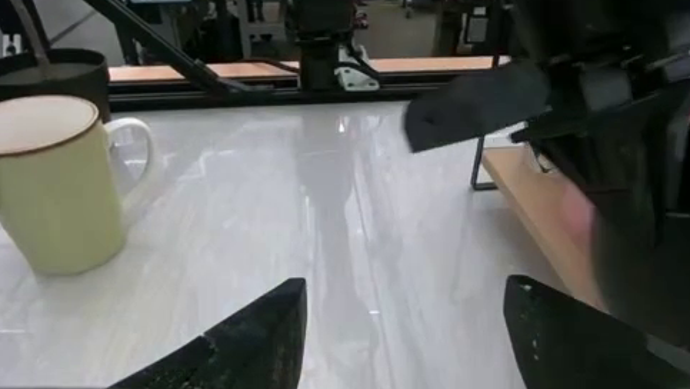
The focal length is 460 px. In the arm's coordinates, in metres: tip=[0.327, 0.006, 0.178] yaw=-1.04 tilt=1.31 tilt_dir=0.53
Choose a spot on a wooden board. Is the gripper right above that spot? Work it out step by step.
Wooden board: pixel (552, 208)
Spot straight below the gripper: below the picture
Error right in the picture ≈ 0.144 m
Error up in the picture ≈ 0.232 m
Picture right, in the arm's axes = (cos(yaw), sin(yaw)) = (cos(-1.04), sin(-1.04)) = (0.506, -0.862)
Picture up, in the arm's axes = (-sin(yaw), cos(yaw)) = (0.862, 0.506)
Move = error right * picture right + error up * picture up = 0.144 * (0.506, -0.862) + 0.232 * (0.862, 0.506) = (0.273, -0.007) m
New position = tip + move = (0.327, 0.006) + (0.273, -0.007) = (0.600, -0.001) m
Length of the move = sqrt(0.273^2 + (-0.007)^2) = 0.273 m
Lined up (within 0.02 m)? 0.273 >= 0.02, so no
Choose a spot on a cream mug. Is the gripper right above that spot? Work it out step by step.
Cream mug: pixel (29, 142)
Spot straight below the gripper: below the picture
Error right in the picture ≈ -0.234 m
Error up in the picture ≈ 0.201 m
Picture right, in the arm's axes = (cos(yaw), sin(yaw)) = (cos(-1.04), sin(-1.04)) = (0.506, -0.862)
Picture up, in the arm's axes = (-sin(yaw), cos(yaw)) = (0.862, 0.506)
Move = error right * picture right + error up * picture up = -0.234 * (0.506, -0.862) + 0.201 * (0.862, 0.506) = (0.055, 0.303) m
New position = tip + move = (0.327, 0.006) + (0.055, 0.303) = (0.382, 0.309) m
Length of the move = sqrt(0.055^2 + 0.303^2) = 0.308 m
Lined up (within 0.02 m)? 0.308 >= 0.02, so no
